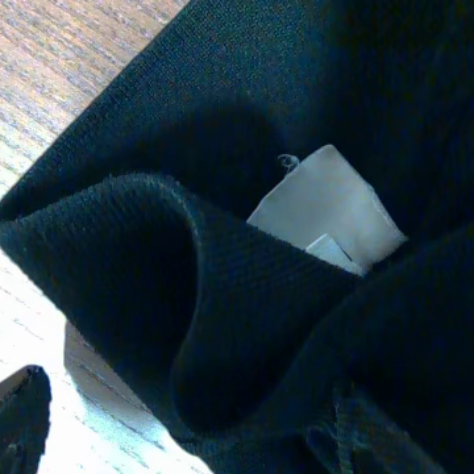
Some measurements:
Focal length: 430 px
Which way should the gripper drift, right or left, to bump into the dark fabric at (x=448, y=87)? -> Right
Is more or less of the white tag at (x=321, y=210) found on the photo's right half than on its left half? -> More
